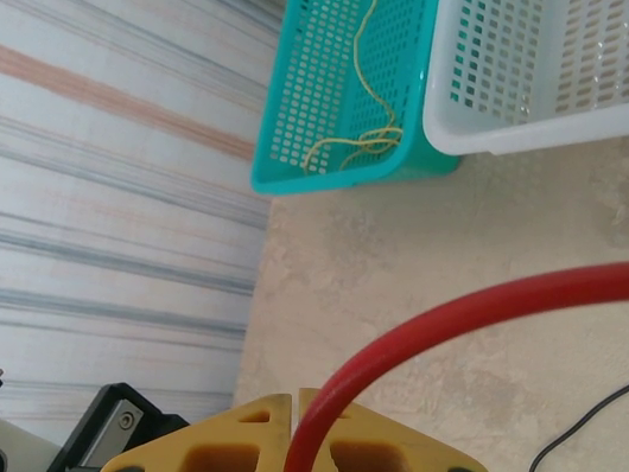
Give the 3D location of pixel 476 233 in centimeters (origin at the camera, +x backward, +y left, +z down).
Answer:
(-42.9, -14.6, -0.3)

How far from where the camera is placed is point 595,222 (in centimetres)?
35.0

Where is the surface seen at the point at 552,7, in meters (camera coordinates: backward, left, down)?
(-0.406, -0.202, -0.194)

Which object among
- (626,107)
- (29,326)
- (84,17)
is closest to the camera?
(626,107)

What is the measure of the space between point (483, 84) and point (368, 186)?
0.21 meters

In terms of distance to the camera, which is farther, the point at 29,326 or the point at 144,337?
the point at 144,337

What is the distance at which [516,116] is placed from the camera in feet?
1.27

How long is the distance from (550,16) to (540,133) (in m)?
0.19

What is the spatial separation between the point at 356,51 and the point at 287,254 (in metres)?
0.29

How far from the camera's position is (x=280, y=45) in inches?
23.37

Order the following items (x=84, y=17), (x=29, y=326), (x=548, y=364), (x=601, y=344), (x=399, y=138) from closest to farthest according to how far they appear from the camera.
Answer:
(x=601, y=344) < (x=548, y=364) < (x=399, y=138) < (x=29, y=326) < (x=84, y=17)

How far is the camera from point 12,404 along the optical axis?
58.8cm

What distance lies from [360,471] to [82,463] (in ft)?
0.40

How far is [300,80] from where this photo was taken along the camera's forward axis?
605 millimetres

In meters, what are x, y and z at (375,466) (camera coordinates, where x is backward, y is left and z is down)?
(-0.073, -0.010, 0.036)

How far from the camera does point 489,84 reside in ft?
1.25

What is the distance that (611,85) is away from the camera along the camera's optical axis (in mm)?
356

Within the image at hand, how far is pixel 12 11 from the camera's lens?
0.59m

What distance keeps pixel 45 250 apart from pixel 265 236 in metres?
0.31

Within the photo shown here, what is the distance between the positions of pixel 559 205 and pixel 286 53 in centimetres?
38.1

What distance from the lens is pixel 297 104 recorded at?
0.60 m

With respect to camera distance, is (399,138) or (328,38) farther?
(328,38)

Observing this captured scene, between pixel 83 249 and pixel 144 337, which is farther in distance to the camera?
pixel 144 337
